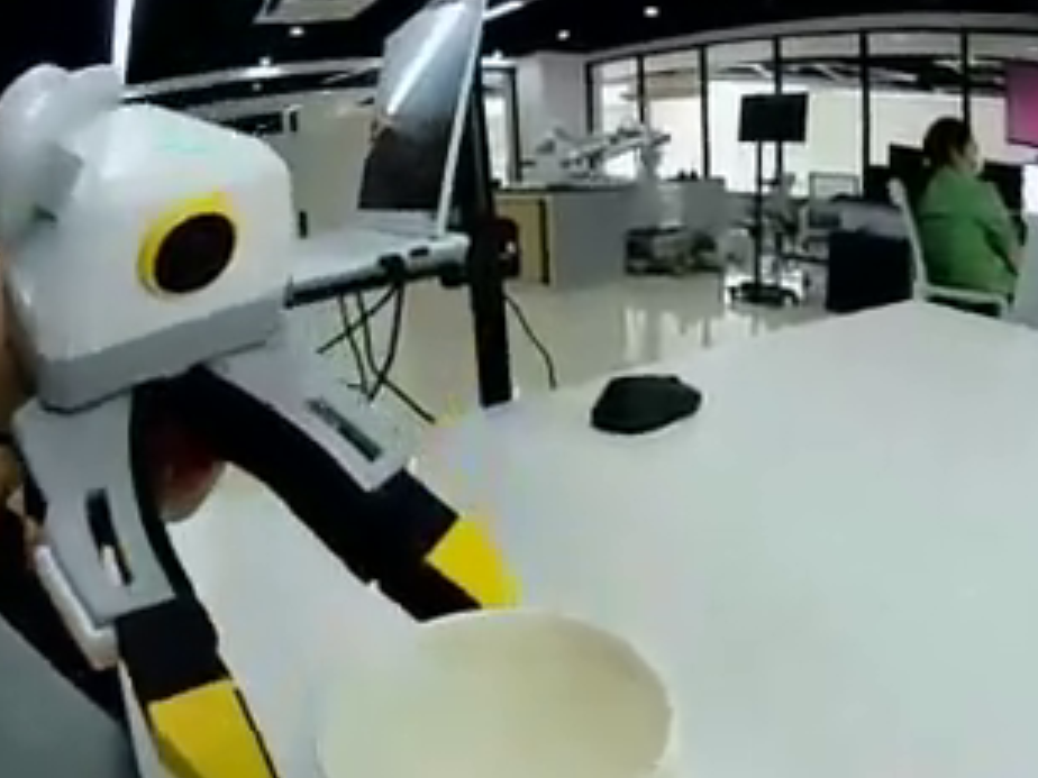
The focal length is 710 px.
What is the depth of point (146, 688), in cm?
13.3
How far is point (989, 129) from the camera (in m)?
4.03
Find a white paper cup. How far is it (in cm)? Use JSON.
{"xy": [493, 708], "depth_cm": 15.5}
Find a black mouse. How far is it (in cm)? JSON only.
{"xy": [638, 405], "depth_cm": 58.5}
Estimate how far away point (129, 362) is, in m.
0.16
